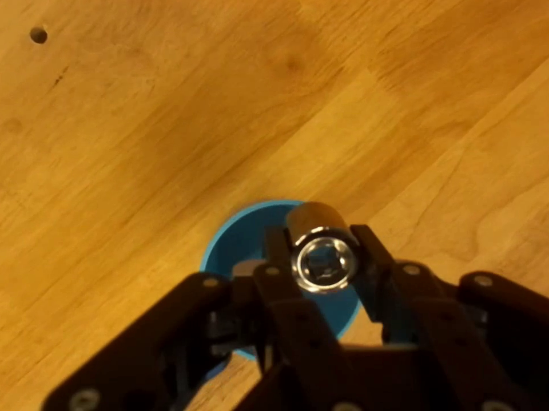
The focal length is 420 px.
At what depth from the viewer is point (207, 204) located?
0.853 ft

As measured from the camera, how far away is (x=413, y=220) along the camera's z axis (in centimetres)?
28.1

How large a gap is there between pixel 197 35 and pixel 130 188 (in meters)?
0.100

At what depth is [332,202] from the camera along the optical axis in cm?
27.1

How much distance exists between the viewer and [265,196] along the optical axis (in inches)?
10.41

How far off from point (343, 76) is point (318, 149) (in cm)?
4.7

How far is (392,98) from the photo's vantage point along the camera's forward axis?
26.7 centimetres

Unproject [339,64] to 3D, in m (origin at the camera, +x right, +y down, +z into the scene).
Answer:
(0.039, -0.086, 0.260)

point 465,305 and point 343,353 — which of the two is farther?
point 465,305

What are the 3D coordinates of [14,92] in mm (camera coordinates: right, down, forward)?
(-151, -66, 235)

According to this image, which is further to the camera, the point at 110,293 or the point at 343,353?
the point at 110,293

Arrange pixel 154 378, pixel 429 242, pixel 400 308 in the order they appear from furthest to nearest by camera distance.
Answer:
pixel 429 242 > pixel 400 308 > pixel 154 378

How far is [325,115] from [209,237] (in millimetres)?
105

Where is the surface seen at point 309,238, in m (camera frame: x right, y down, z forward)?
(0.013, 0.012, 0.158)

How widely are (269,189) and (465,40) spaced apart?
0.499 ft

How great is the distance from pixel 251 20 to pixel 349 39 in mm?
61

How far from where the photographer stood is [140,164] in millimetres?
251

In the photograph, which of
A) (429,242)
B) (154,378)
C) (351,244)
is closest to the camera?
(154,378)

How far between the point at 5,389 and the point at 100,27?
23.4cm

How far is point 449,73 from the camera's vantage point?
270mm

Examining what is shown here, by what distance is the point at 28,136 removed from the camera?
0.239m

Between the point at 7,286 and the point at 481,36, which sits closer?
the point at 7,286

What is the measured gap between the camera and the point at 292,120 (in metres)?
0.260
